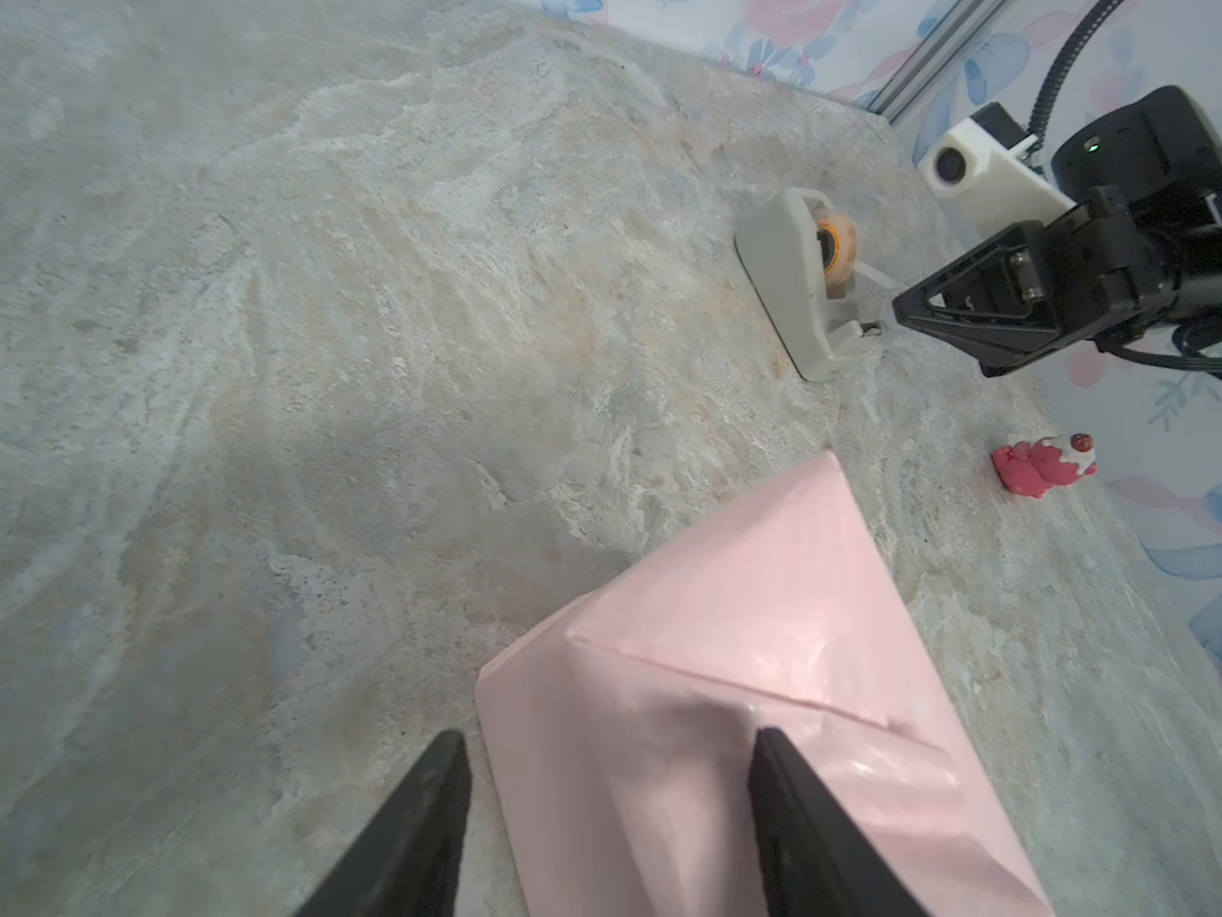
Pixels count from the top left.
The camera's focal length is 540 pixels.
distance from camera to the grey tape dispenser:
0.365 metres
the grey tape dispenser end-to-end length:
0.122 metres
